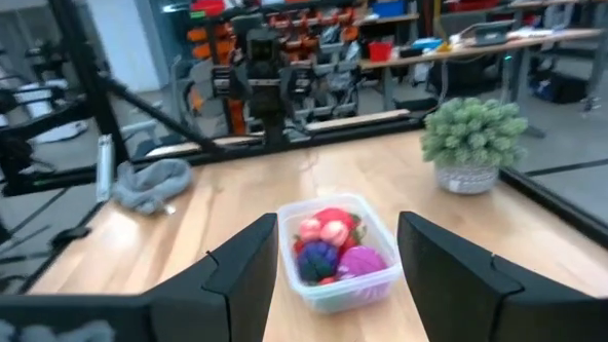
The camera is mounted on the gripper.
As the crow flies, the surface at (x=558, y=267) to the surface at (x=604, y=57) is 3.679 metres.
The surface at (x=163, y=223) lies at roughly 0.563 metres from the camera.
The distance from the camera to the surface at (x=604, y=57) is 2.920 metres.
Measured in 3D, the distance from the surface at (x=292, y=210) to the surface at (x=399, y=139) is 0.416 metres.
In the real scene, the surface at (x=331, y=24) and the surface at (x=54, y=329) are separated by 2.384 metres, point to point.
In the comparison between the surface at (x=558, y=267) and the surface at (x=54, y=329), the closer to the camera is the surface at (x=54, y=329).
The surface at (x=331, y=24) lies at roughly 2.194 metres from the camera.
